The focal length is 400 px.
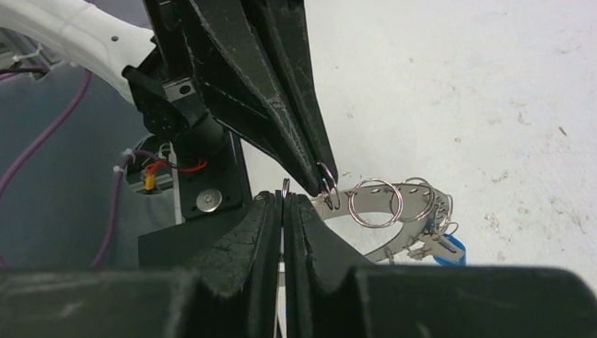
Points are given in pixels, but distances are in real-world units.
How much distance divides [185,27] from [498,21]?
508 millimetres

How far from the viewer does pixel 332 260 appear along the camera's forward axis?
0.281 feet

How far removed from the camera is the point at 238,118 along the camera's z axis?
198 mm

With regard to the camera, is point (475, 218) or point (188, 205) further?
point (188, 205)

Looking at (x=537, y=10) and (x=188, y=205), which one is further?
(x=537, y=10)

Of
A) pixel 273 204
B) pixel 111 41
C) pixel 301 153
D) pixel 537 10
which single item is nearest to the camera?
pixel 273 204

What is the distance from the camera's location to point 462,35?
0.536 metres

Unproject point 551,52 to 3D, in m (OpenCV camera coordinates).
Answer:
(0.316, -0.145, 0.495)

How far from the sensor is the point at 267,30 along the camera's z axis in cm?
16.1

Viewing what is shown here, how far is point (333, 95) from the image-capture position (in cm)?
51.6

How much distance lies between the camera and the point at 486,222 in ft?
1.299

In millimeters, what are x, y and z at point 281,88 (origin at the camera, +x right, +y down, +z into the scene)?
(-7, -34, 167)

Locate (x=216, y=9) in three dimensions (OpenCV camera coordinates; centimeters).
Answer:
(-3.1, -6.1, 15.0)

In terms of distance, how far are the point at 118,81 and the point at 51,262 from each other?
0.227 meters

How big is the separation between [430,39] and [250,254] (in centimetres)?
52.8

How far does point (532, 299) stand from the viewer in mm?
34

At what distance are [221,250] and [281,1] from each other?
4.36 inches

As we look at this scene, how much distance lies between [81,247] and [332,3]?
0.490m

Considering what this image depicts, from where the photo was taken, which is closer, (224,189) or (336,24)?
(224,189)

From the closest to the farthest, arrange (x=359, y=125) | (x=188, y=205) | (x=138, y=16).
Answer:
1. (x=188, y=205)
2. (x=359, y=125)
3. (x=138, y=16)

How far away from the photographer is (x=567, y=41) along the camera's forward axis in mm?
500

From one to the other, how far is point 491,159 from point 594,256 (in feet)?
0.412

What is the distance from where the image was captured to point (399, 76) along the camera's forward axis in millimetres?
515
